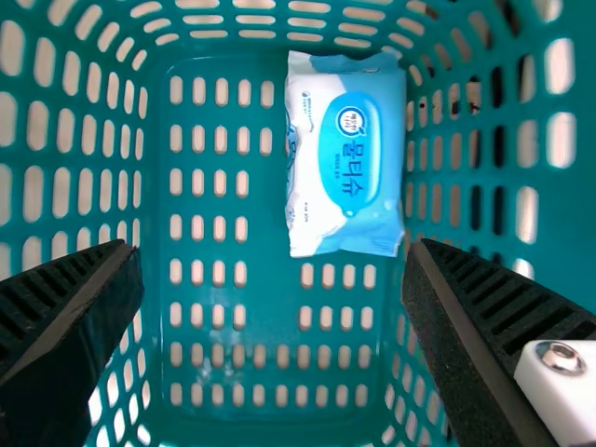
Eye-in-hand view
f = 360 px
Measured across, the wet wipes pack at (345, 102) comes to 8 cm.
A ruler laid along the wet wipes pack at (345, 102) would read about 14 cm.
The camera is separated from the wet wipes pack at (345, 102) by 24 cm.
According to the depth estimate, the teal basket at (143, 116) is 27 cm from the camera.
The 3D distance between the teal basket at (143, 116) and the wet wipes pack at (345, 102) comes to 15 cm.
